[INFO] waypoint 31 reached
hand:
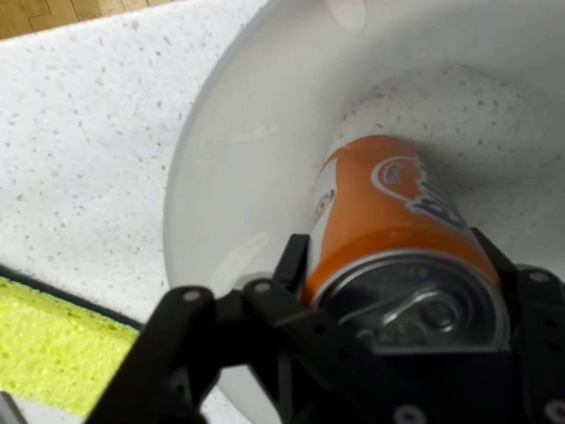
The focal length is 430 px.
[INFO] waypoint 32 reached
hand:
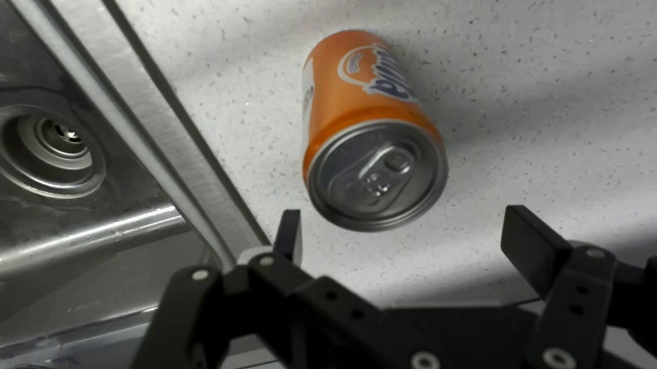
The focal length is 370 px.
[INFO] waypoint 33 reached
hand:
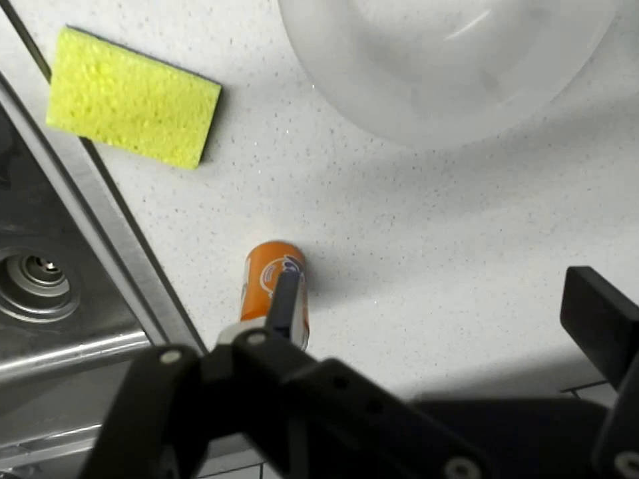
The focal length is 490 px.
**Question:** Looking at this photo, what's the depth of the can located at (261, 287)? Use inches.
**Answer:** 15.5 inches

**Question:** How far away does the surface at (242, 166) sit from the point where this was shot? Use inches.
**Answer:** 16.2 inches

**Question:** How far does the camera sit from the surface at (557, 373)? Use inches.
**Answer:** 22.7 inches

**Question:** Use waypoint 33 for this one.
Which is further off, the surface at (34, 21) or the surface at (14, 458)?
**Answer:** the surface at (14, 458)

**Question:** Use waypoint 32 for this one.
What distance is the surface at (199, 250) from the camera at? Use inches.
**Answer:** 15.9 inches

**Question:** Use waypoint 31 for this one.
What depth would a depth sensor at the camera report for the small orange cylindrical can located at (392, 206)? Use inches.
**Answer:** 5.2 inches

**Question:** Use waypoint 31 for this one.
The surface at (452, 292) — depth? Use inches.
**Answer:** 4.6 inches

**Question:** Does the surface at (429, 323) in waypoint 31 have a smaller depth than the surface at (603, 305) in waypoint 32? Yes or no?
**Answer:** no

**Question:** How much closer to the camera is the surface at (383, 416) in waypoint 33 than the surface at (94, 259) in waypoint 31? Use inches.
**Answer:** 6.4 inches

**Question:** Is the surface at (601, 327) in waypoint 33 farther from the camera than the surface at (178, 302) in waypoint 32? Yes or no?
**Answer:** yes

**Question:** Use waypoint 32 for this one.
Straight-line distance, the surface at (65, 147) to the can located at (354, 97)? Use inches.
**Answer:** 16.9 inches

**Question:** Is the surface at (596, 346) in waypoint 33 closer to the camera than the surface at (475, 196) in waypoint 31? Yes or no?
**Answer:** yes

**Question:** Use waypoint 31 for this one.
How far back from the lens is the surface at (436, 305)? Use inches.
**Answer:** 4.6 inches

